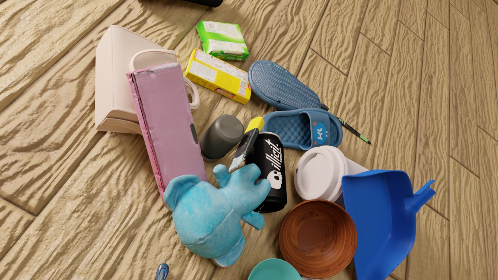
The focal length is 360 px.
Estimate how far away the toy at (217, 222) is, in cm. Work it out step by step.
Edges: (163, 194), (268, 193)
Real size parallel to the image plane ≈ 18.1 cm
Size in pixels = √((268 − 163)² + (194 − 193)²) = 105 px
Distance from the camera = focal length × real size ÷ size in pixels = 360 × 18.1 ÷ 105 = 62.1 cm
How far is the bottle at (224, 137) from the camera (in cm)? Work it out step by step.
Edges: (203, 158), (240, 121)
Real size parallel to the image plane ≈ 9.8 cm
Size in pixels = √((240 − 203)² + (158 − 121)²) = 52 px
Distance from the camera = focal length × real size ÷ size in pixels = 360 × 9.8 ÷ 52 = 67.8 cm
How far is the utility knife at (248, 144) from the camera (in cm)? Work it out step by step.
Edges: (259, 116), (230, 171)
Real size parallel to the image plane ≈ 11.5 cm
Size in pixels = √((259 − 230)² + (171 − 116)²) = 62 px
Distance from the camera = focal length × real size ÷ size in pixels = 360 × 11.5 ÷ 62 = 66.8 cm
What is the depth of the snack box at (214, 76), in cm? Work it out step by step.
Edges: (189, 62), (251, 91)
Real size parallel to the image plane ≈ 15.5 cm
Size in pixels = √((251 − 189)² + (91 − 62)²) = 68 px
Distance from the camera = focal length × real size ÷ size in pixels = 360 × 15.5 ÷ 68 = 82.1 cm
